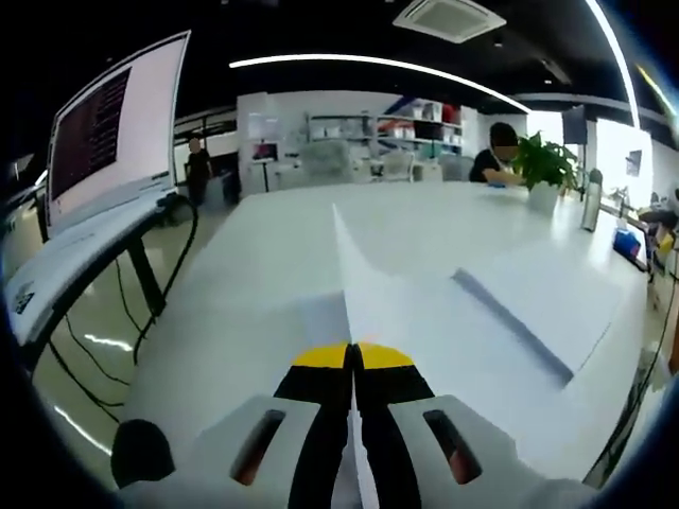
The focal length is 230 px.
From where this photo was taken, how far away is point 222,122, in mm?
4050 mm
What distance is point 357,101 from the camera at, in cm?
442.4 cm
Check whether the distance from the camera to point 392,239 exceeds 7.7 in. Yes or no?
yes
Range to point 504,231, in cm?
46.2 cm
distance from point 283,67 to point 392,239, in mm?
4718 mm
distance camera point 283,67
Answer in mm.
3201 mm
